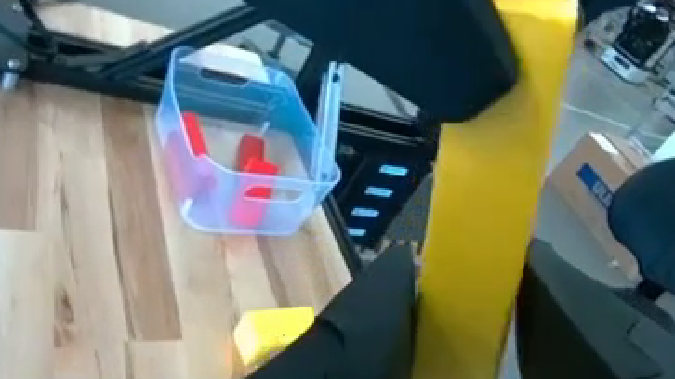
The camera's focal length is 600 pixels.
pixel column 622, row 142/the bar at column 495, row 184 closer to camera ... The bar at column 495, row 184.
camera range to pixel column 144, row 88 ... 66.9 centimeters.
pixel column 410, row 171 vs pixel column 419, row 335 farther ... Pixel column 410, row 171.
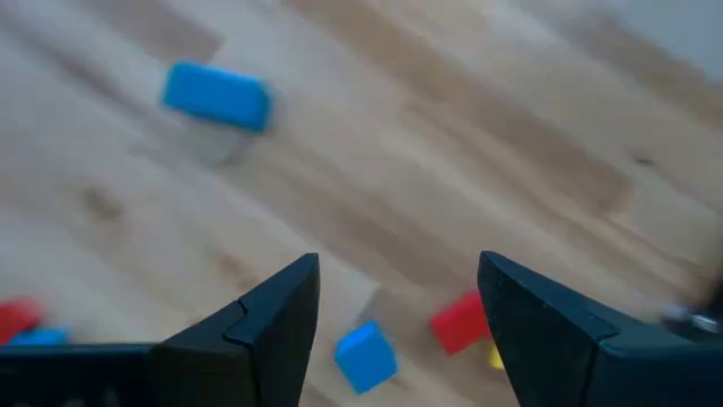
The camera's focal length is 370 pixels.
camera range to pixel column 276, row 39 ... 27.3 centimeters.
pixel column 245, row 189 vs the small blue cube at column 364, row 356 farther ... Pixel column 245, row 189.
